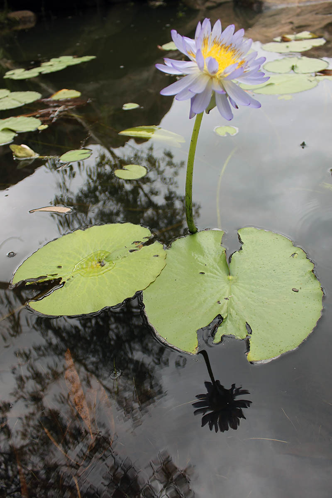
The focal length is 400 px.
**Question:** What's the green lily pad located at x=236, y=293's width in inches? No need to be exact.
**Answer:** 8 inches

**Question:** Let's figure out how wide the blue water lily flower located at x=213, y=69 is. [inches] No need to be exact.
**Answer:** 5 inches

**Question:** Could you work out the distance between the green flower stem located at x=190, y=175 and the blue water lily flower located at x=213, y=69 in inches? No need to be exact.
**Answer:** 6 inches

